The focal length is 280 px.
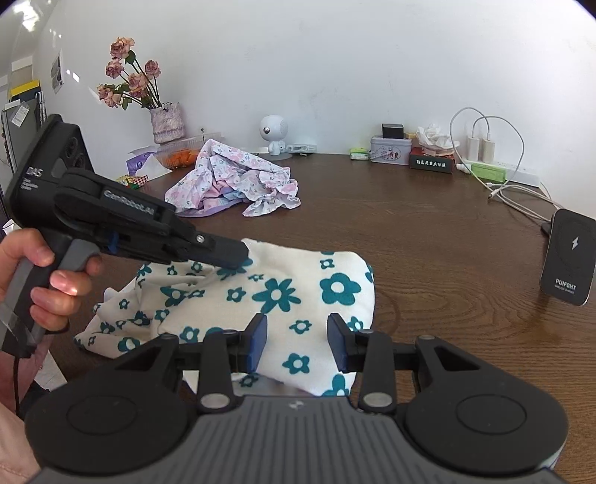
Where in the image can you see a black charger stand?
[568,256]

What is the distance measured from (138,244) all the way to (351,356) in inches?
7.61

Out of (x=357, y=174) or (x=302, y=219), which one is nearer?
(x=302, y=219)

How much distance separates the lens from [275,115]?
29.03 inches

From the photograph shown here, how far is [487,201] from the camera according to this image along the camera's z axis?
16.63 inches

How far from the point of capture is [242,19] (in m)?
0.661

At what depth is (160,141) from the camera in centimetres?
94.5

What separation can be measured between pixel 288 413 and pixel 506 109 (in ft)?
2.584

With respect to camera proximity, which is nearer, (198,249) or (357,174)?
(198,249)

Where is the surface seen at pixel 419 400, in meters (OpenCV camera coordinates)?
(0.028, 0.034, 0.053)

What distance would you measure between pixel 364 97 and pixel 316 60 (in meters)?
0.179

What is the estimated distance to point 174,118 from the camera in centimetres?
92.2

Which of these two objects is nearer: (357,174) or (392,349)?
(392,349)

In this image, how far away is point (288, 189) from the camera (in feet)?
1.583

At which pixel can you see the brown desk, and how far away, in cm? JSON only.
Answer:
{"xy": [428, 231], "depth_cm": 35.4}

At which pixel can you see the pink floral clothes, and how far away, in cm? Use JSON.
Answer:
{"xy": [238, 182], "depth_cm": 50.5}

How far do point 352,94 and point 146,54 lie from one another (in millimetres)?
985

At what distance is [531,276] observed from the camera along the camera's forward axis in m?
0.244

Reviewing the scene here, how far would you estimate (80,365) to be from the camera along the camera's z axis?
203 millimetres

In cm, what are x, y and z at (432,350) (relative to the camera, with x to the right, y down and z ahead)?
(4.2, 3.1, 7.6)
